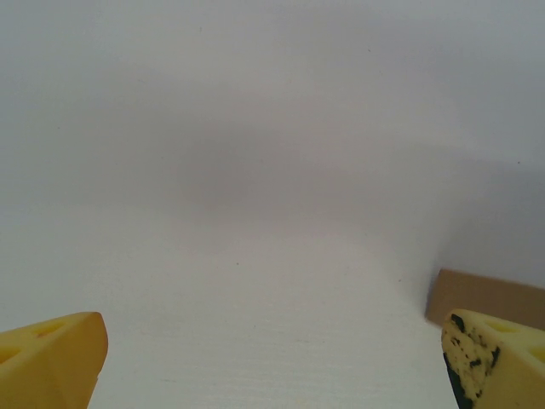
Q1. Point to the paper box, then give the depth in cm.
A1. (490,298), 25.6 centimetres

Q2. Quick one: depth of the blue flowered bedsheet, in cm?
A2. Not in the image

